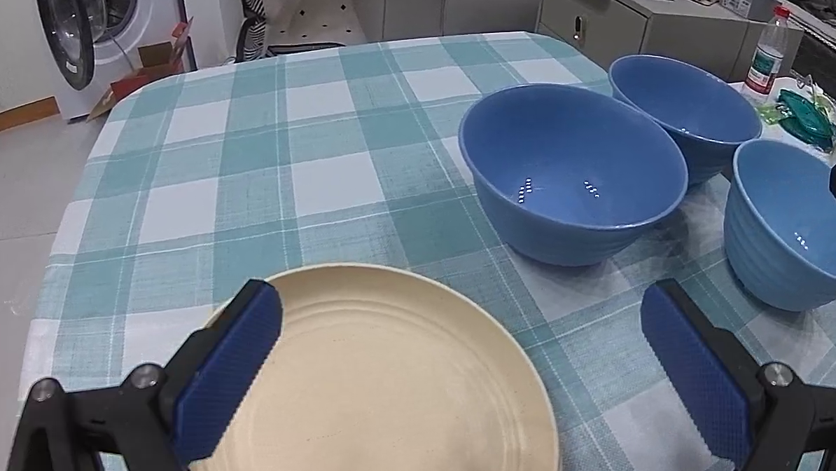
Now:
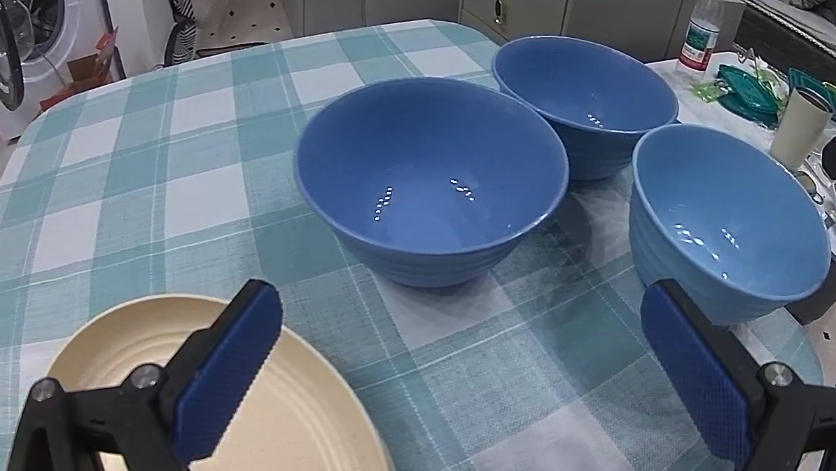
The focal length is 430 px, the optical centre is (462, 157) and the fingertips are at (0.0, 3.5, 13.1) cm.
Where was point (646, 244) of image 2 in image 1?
[746, 238]
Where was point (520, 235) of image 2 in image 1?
[649, 222]
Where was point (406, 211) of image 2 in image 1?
[547, 200]
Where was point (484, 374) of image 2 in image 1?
[611, 343]
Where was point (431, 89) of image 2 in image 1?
[563, 94]
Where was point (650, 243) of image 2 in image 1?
[751, 238]
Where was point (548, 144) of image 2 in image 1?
[668, 149]
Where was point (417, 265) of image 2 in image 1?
[581, 241]
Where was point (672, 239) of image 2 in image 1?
[774, 234]
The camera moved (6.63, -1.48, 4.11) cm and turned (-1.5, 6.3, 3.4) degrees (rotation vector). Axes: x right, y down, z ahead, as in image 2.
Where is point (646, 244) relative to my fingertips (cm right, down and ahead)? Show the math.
Match in image 1: (746, 238)
Lens distortion: too large to triangulate
Depth ≈ 24.0 cm
Right of the camera ≈ 11.2 cm
Down from the camera ≈ 5.3 cm
Offset = (right, down, depth) − fingertips = (11.2, 5.3, 24.0) − (0.0, 3.5, 13.1) = (11.2, 1.8, 10.9) cm
Would closing now pinch that exact spot? no
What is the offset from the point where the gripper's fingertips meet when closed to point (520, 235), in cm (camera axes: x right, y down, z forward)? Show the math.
Match in image 1: (649, 222)
Lens distortion: too large to triangulate
Depth ≈ 20.9 cm
Right of the camera = (x − centre x) × depth ÷ focal length = (520 − 462) × 20.9 ÷ 430 = 2.8 cm
Down from the camera = (y − centre y) × depth ÷ focal length = (235 − 157) × 20.9 ÷ 430 = 3.8 cm
Offset = (right, down, depth) − fingertips = (2.8, 3.8, 20.9) − (0.0, 3.5, 13.1) = (2.8, 0.3, 7.8) cm
Would closing now pinch that exact spot? no
